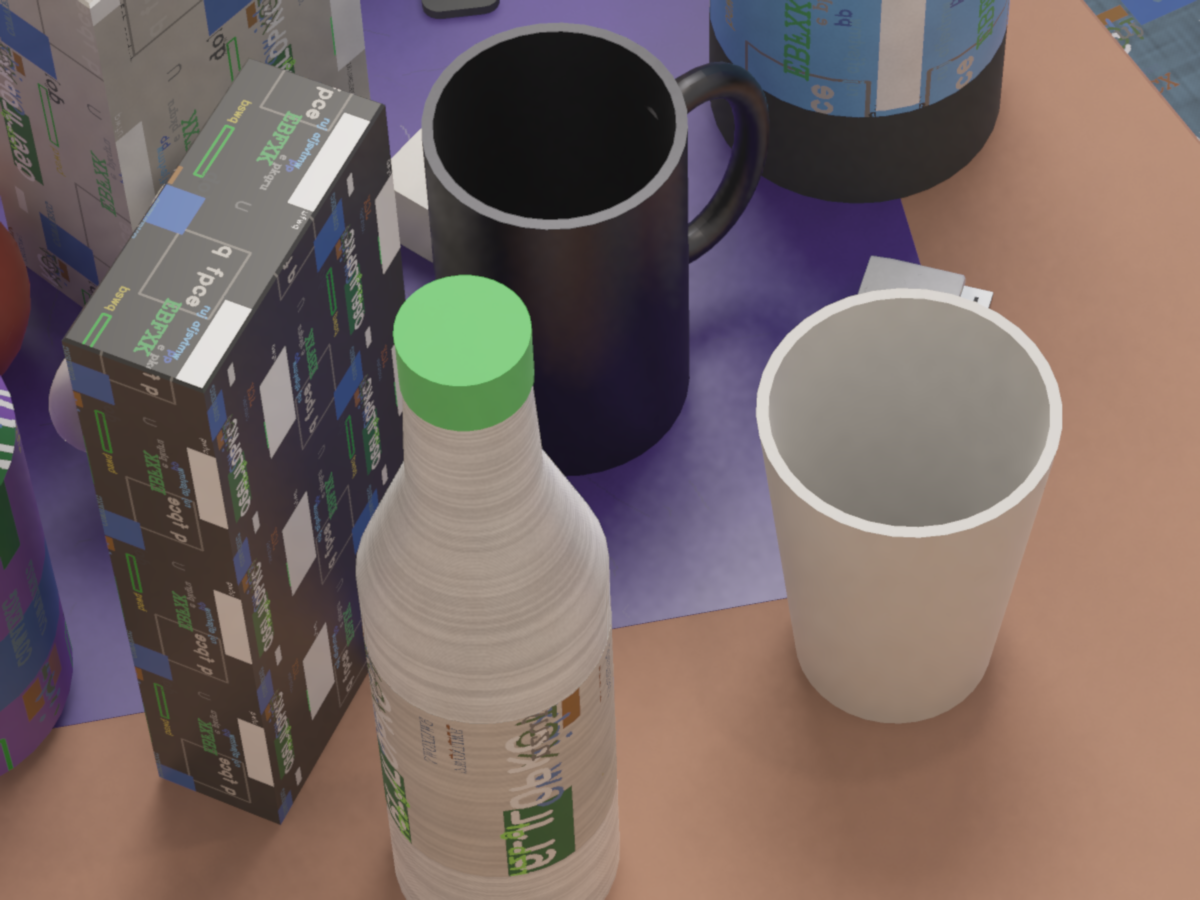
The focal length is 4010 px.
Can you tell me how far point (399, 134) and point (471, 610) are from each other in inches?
12.28

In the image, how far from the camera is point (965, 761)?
3.527 feet

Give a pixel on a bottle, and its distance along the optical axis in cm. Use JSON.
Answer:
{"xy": [487, 624], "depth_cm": 92.4}

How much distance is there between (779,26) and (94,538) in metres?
0.240

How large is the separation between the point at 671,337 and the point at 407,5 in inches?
7.21

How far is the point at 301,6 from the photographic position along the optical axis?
1110 mm

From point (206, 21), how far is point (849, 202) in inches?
8.40

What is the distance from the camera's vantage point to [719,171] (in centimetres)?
119.2

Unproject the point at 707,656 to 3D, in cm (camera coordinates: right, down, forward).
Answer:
(2.9, 5.6, 109.6)

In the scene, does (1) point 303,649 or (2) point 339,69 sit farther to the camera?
(2) point 339,69

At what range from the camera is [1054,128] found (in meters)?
1.199

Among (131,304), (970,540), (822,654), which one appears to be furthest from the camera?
(822,654)

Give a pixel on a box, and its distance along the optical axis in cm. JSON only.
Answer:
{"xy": [249, 429], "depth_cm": 94.2}

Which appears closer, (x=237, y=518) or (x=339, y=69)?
(x=237, y=518)

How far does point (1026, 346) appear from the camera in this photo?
101.9cm

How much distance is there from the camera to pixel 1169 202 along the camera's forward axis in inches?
46.55

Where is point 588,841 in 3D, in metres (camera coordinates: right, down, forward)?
(-0.003, 0.099, 1.019)

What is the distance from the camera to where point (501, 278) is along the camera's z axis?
106.0 centimetres

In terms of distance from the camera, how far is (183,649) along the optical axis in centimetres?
101.1
